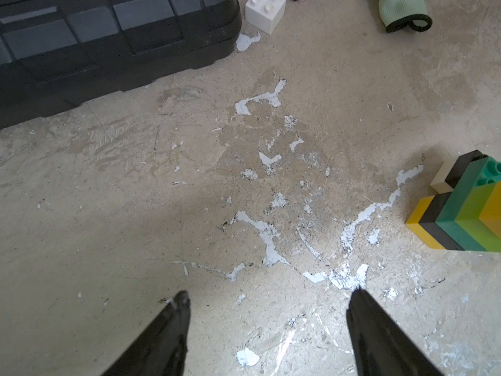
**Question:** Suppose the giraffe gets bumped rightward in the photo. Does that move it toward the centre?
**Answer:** No

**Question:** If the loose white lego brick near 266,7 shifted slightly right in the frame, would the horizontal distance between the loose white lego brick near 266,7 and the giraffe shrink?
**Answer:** Yes

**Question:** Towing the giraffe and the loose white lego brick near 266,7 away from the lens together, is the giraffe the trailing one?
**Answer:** Yes

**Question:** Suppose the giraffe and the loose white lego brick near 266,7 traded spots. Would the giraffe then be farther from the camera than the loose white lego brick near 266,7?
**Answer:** Yes

